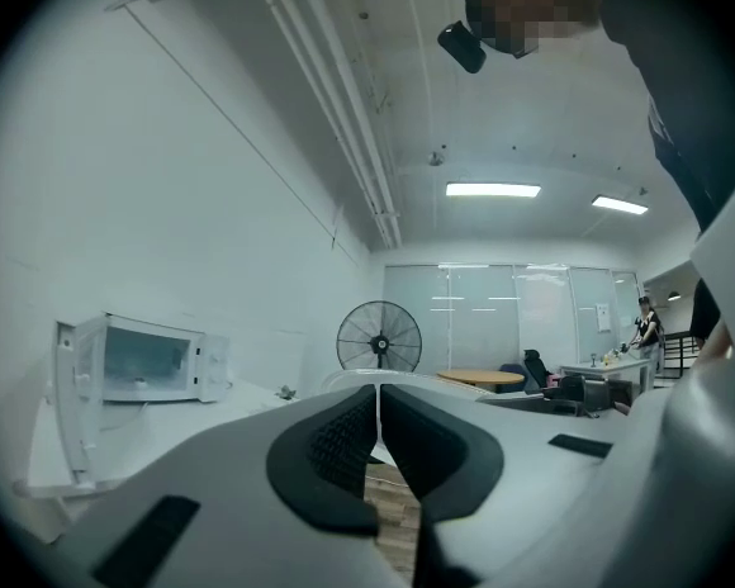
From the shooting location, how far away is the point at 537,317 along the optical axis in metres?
2.190

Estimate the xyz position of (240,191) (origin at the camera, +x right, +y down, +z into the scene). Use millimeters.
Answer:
(-736, -589, 918)

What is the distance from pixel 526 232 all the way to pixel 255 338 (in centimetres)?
378.2

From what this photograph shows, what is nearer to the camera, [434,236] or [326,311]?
[326,311]

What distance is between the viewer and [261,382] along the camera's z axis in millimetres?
1061

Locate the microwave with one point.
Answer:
(136, 355)

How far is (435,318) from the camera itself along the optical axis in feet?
8.498

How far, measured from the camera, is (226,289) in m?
0.880

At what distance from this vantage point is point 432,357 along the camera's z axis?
2460mm

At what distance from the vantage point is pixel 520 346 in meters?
2.176

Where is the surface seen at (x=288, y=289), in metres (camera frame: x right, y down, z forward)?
(-0.577, -0.033, 1.340)

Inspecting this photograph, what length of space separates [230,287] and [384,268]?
232.0 cm

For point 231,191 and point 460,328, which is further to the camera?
point 460,328

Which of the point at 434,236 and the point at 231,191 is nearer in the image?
the point at 231,191

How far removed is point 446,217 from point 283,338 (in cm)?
297.2

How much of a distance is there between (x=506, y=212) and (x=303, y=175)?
3.131 meters

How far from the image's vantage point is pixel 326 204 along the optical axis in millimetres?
1823

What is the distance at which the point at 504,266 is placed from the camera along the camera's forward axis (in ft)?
8.191
